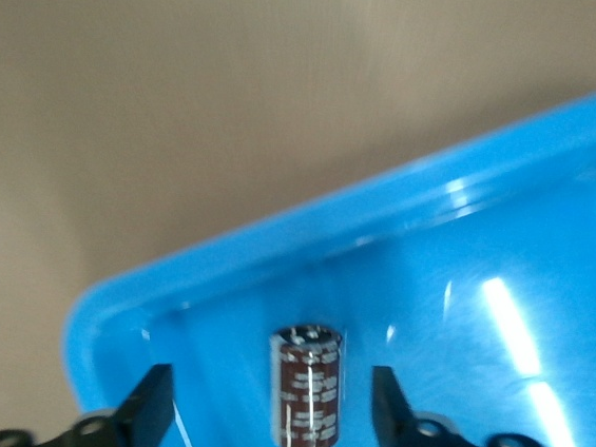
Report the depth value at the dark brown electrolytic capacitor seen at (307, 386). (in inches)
About 6.3 inches.
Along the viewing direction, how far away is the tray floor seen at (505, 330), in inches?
6.6 inches, roughly.
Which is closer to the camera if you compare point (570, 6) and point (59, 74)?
It's point (570, 6).
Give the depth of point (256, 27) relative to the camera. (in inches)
The camera is 7.1 inches from point (256, 27).
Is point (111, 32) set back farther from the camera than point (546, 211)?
yes
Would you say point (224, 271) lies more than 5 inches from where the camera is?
yes
